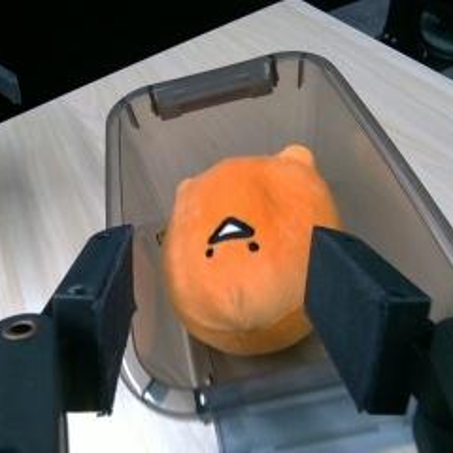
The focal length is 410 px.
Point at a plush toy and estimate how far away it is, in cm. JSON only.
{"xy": [251, 204], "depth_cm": 24.3}
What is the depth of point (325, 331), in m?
0.093
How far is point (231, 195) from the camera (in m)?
0.251
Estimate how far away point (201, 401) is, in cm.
16.4
